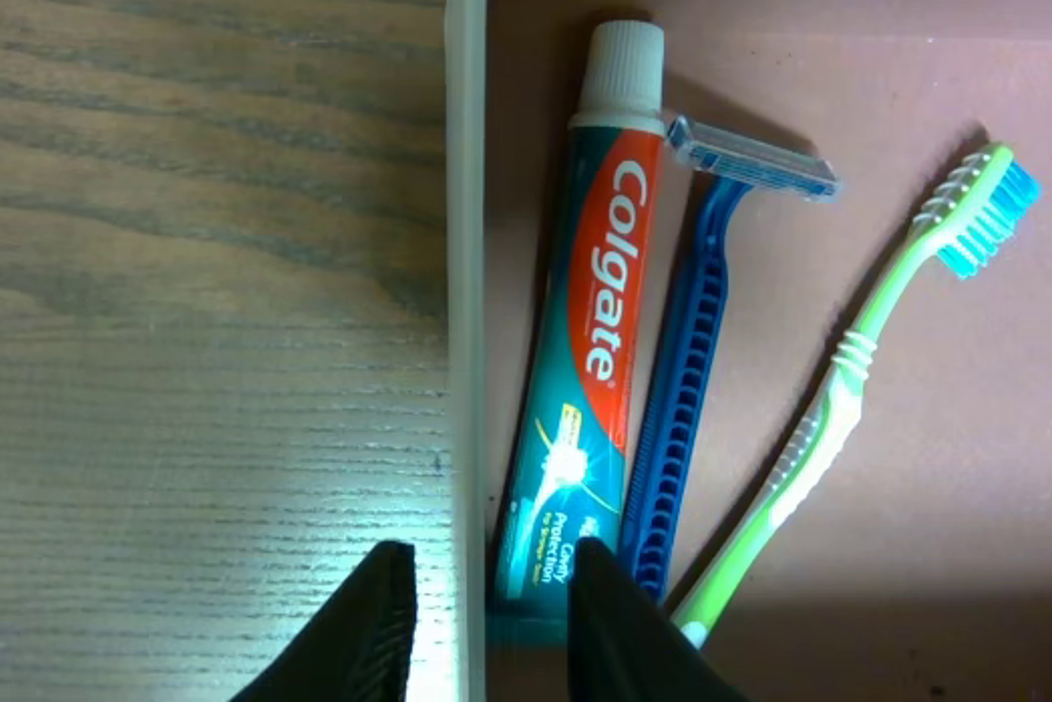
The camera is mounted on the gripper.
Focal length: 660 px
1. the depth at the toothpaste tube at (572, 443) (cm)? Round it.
15 cm from the camera.
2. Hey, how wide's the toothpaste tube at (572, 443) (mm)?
Somewhere near 21 mm.
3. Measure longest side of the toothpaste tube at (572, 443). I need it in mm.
Best guess, 142 mm.
